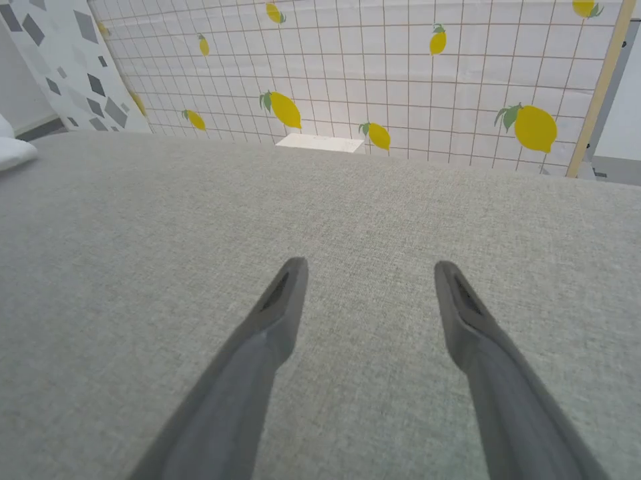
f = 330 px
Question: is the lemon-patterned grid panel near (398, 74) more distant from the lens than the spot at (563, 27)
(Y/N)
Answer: Y.

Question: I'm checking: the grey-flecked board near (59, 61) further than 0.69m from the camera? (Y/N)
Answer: Y.

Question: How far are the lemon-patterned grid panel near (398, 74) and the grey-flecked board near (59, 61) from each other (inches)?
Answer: Close to 47.7in.

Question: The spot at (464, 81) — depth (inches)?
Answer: Somewhere near 24.7in.

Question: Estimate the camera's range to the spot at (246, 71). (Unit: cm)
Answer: That's 86.9cm.

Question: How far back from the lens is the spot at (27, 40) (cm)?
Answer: It's roughly 120.0cm from the lens.

